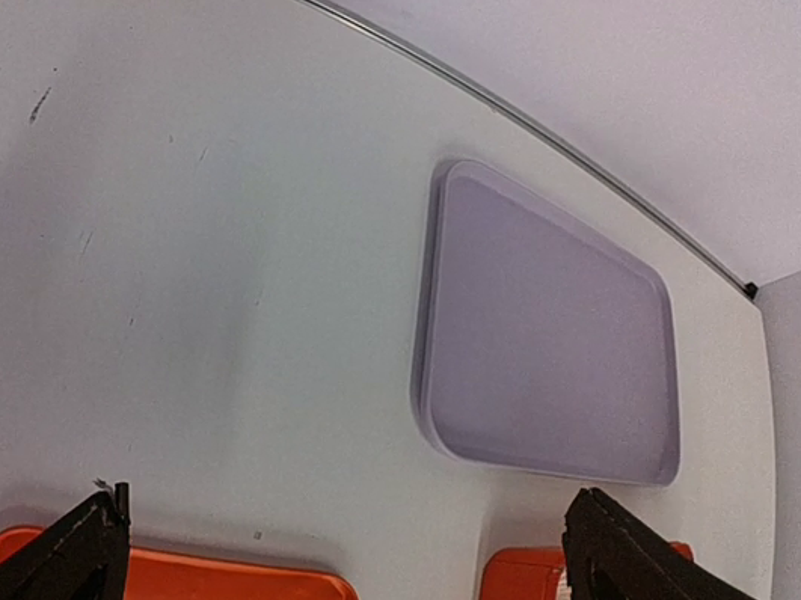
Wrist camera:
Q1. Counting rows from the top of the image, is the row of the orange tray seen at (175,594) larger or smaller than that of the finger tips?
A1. larger

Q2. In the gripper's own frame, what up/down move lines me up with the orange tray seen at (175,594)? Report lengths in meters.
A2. down 0.136

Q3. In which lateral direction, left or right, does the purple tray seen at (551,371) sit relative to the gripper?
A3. right

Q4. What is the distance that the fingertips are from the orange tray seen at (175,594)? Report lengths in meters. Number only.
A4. 0.167

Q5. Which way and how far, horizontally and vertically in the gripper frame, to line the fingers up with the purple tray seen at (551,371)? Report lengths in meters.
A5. right 0.152, down 0.138

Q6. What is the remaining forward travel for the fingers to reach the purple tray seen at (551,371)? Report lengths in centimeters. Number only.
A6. 23.0

